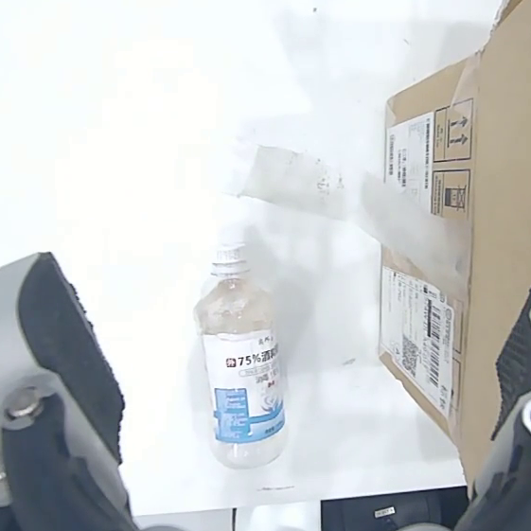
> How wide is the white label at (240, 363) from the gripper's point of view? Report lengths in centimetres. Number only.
5.6
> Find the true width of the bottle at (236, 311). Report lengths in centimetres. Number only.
5.8
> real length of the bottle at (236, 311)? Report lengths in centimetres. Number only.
19.9
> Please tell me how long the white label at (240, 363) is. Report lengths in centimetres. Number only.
8.9
